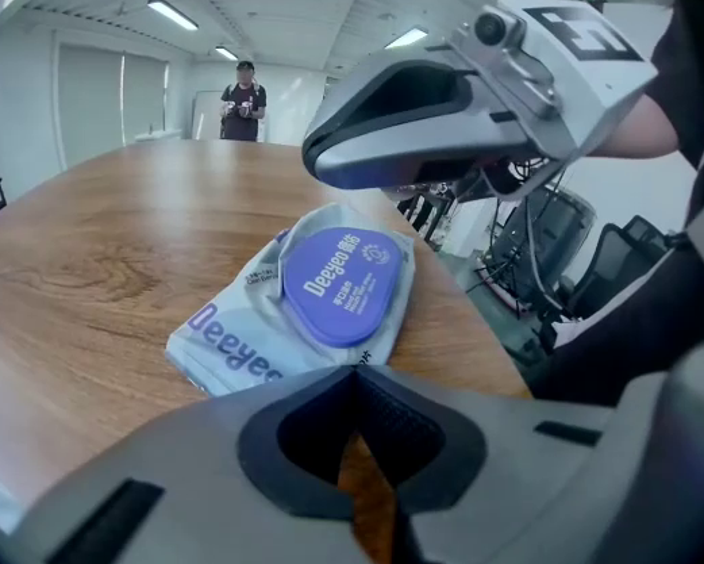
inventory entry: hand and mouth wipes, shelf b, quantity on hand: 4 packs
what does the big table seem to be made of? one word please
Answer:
wood
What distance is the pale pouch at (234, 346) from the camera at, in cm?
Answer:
10.9
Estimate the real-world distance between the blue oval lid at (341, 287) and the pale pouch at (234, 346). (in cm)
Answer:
7.6
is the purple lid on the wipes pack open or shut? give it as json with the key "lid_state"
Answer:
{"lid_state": "shut"}
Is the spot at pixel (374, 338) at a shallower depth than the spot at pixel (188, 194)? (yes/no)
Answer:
Yes.
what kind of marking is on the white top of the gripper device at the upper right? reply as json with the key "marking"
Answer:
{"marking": "black and white square marker"}
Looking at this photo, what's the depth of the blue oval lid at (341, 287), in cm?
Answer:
13.6
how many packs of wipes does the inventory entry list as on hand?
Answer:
4 packs
